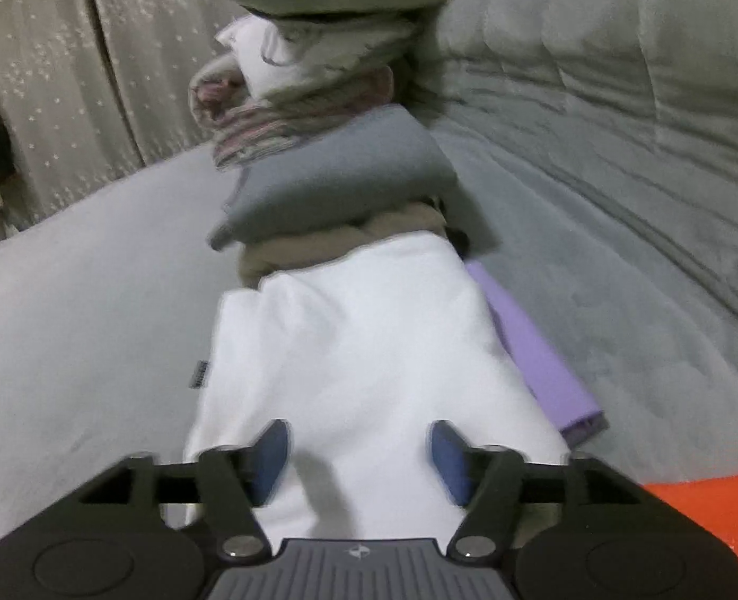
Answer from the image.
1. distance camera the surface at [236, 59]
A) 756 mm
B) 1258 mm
A
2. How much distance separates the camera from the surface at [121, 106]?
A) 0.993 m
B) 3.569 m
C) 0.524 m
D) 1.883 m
D
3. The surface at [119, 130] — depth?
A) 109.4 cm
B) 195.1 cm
B
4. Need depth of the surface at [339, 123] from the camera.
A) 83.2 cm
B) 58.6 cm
A
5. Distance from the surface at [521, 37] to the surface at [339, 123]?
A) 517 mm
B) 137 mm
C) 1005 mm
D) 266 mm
A
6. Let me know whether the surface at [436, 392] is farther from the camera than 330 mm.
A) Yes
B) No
B
